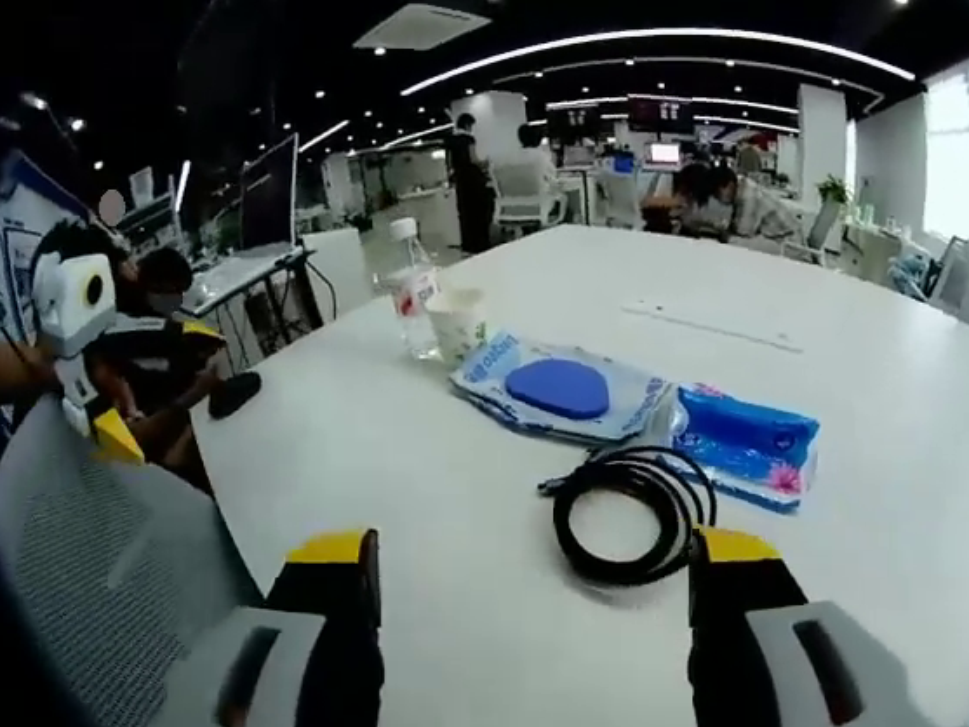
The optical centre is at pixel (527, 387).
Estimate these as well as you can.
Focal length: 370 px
1. Give the position of the blue tissue packet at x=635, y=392 in the camera frame (x right, y down, z forward), in centimetres.
(10.2, 1.7, 35.4)
2. Please state where the paper cup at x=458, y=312 is relative to the camera as three numbers (x, y, z) in centimetres, using axes x right, y down, z forward.
(-8.1, -6.9, 39.1)
3. Give three numbers, x, y, z, in centimetres: the position of the blue disc relative to the camera, with axes x right, y down, z forward.
(3.0, 1.2, 36.8)
